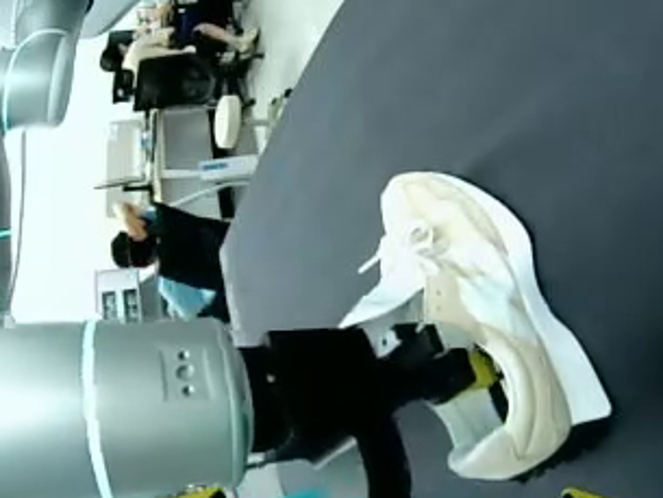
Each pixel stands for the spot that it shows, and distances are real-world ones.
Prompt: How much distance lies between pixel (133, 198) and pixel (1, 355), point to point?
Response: 3.654 m

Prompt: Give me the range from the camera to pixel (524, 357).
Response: 0.285 m

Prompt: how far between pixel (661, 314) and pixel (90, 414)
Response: 0.333 m

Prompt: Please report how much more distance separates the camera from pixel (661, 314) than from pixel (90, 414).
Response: 0.071 m

